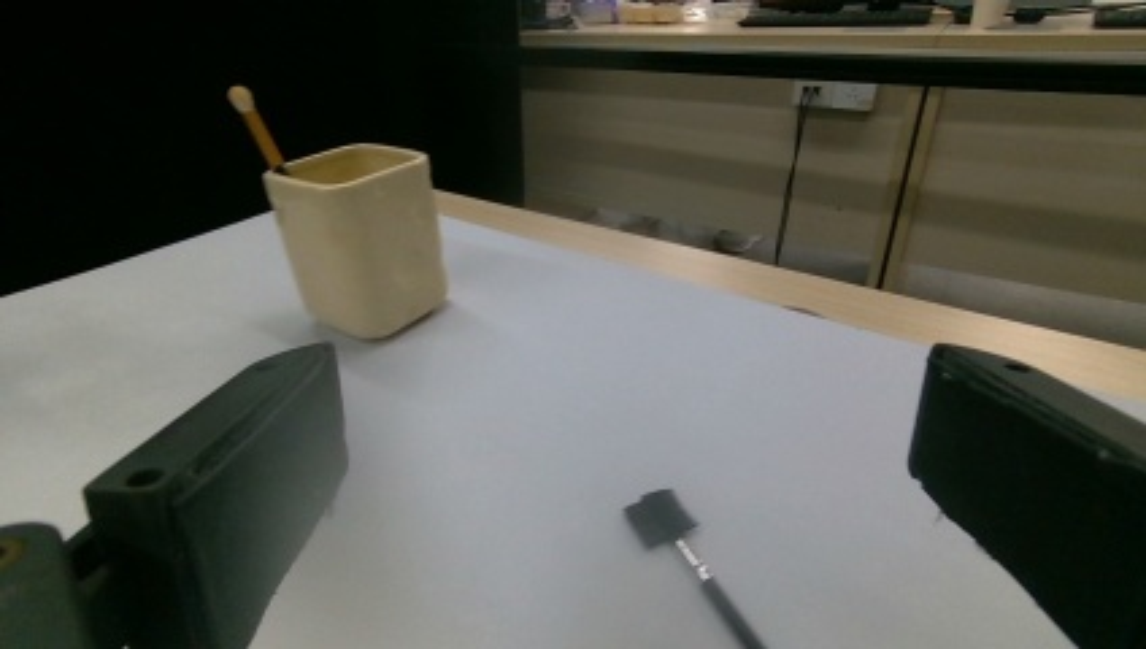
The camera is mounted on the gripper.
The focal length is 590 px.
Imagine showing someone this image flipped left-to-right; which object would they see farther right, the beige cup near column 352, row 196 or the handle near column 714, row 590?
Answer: the beige cup
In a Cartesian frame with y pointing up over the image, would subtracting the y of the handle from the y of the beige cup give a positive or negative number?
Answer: positive
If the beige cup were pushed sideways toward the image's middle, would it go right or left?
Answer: right
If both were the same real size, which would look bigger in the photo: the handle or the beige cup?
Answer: the handle
